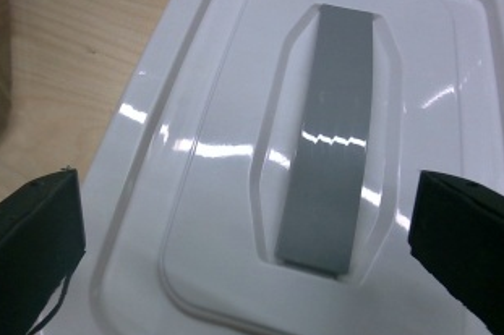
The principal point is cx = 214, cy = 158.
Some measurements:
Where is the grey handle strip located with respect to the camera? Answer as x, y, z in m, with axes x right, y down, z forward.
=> 0.047, -0.009, 0.134
